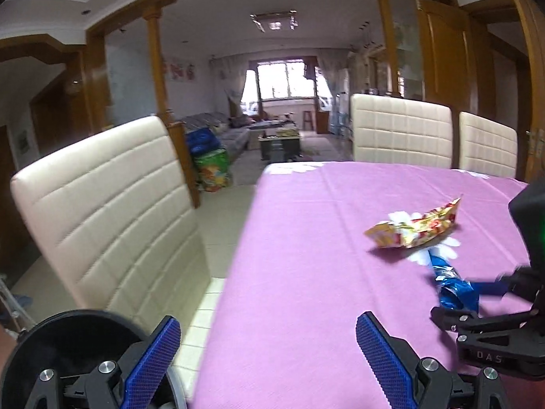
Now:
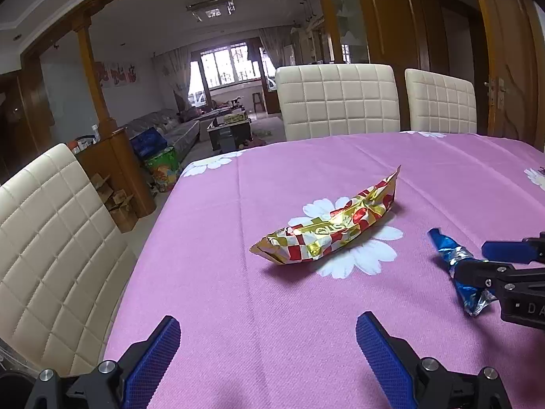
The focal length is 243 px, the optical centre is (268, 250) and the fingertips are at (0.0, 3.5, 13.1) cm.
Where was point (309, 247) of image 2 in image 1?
[404, 238]
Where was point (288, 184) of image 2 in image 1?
[372, 195]
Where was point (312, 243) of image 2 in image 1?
[406, 236]
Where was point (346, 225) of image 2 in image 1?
[426, 229]
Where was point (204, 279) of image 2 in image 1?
[322, 252]
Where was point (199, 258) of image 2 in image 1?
[312, 237]
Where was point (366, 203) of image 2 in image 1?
[438, 216]
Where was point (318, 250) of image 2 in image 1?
[410, 241]
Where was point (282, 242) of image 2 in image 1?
[394, 230]
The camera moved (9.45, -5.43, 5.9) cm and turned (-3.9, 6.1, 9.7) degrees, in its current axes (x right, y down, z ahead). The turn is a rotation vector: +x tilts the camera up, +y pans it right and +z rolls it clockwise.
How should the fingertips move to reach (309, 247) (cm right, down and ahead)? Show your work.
Match in image 1: (404, 238)
Lens distortion: too large to triangulate
Depth ≈ 21.0 cm
Right of the camera = (x − centre x) × depth / focal length = (309 − 268) × 21.0 / 243 = 3.5 cm
Down from the camera = (y − centre y) × depth / focal length = (247 − 250) × 21.0 / 243 = -0.3 cm
Offset = (right, down, depth) − fingertips = (3.5, -0.3, 21.0) − (0.0, 3.5, 13.1) = (3.5, -3.8, 7.9) cm
Between the fingers? no
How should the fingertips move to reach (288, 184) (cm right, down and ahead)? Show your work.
Match in image 1: (372, 195)
Lens distortion: too large to triangulate
Depth ≈ 35.9 cm
Right of the camera ≈ 3.0 cm
Down from the camera ≈ -10.0 cm
Offset = (right, down, depth) − fingertips = (3.0, -10.0, 35.9) − (0.0, 3.5, 13.1) = (3.0, -13.5, 22.8) cm
Between the fingers? no
